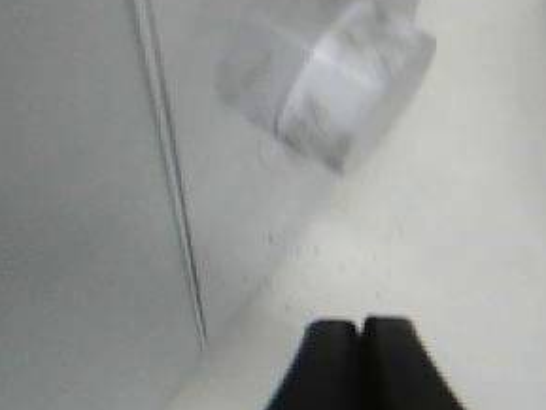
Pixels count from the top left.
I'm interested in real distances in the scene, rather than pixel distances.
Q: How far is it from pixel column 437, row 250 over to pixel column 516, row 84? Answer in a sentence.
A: The segment joining pixel column 437, row 250 and pixel column 516, row 84 has a length of 71 millimetres.
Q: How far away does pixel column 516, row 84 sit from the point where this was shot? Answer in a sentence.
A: The distance between the lens and pixel column 516, row 84 is 323 millimetres.
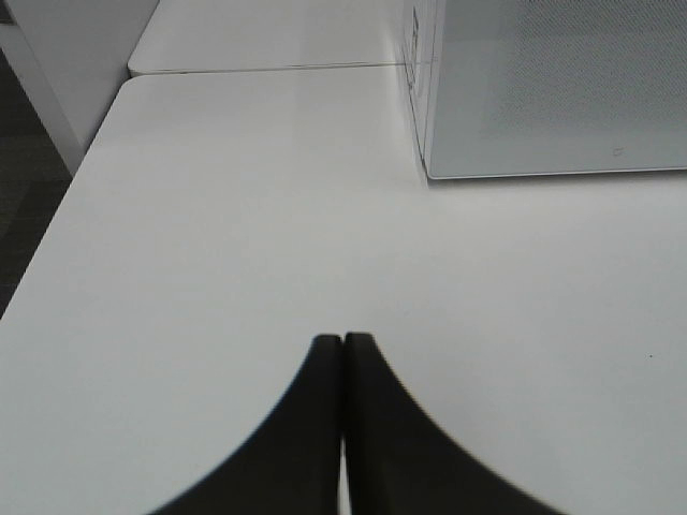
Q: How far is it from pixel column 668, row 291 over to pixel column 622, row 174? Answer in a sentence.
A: The segment joining pixel column 668, row 291 and pixel column 622, row 174 has a length of 142 millimetres.
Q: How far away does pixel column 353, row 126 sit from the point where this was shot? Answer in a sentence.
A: The distance between the lens and pixel column 353, row 126 is 607 millimetres.
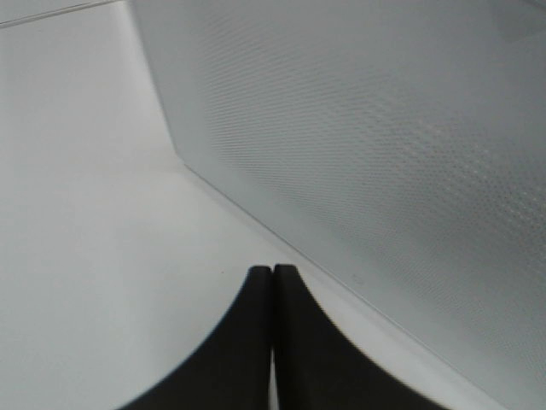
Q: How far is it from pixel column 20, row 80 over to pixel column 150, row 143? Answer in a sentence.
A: The segment joining pixel column 20, row 80 and pixel column 150, row 143 has a length of 153 millimetres.
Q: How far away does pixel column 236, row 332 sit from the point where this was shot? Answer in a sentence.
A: The distance between the lens and pixel column 236, row 332 is 82 millimetres.
